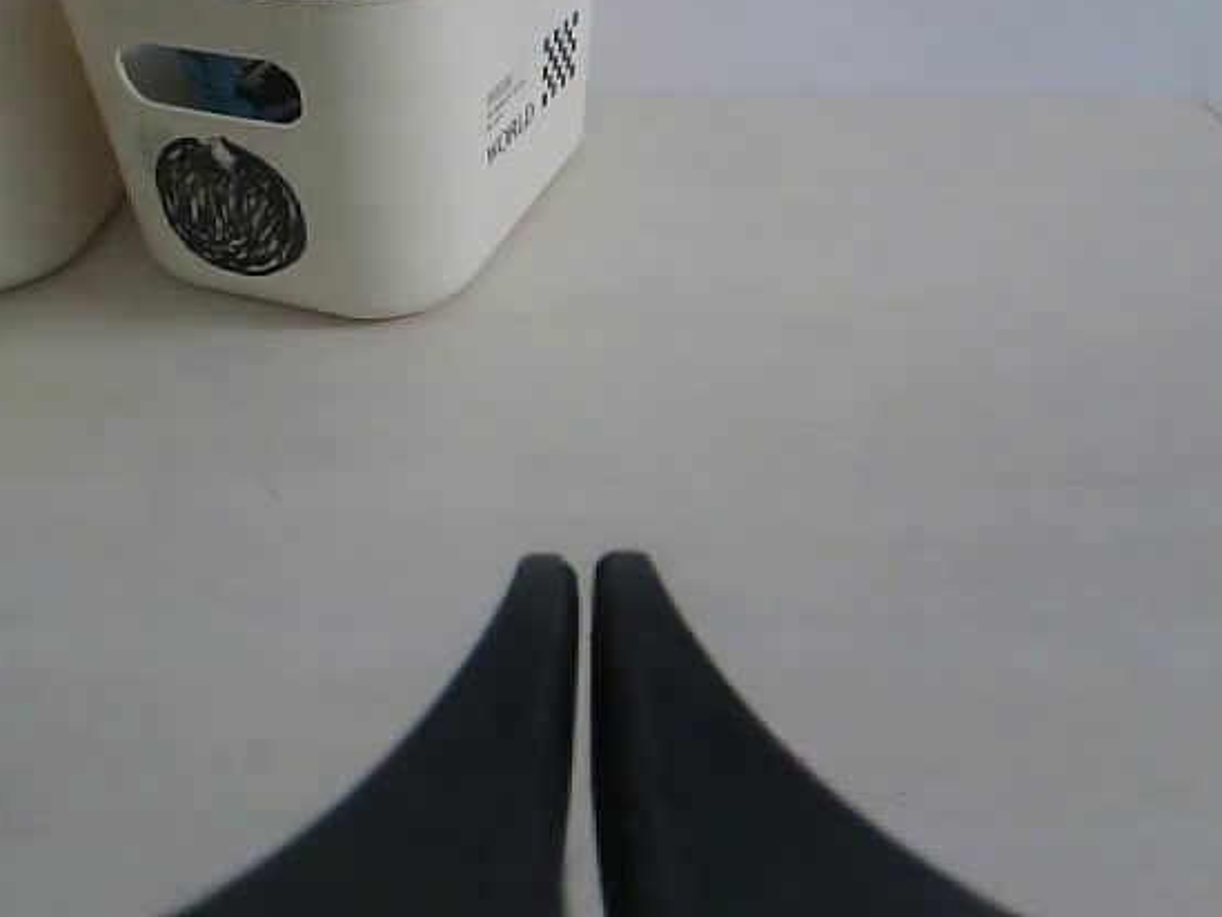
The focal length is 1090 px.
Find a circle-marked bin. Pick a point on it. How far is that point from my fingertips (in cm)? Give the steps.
Where the fingertips would meet: at (595, 627), depth ≈ 12.0 cm
Circle-marked bin: at (363, 210), depth ≈ 42.8 cm
Ahead = object depth - fingertip depth = 42.8 - 12.0 = 30.8 cm
Right of the fingertips ≈ -9.2 cm
Down from the fingertips ≈ -8.1 cm
Total distance = √(ahead² + right² + down²) = √(30.8² + (-9.2)² + (-8.1)²) = 33.1 cm
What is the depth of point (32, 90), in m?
0.45
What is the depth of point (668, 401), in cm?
42.6
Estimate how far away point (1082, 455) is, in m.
0.40
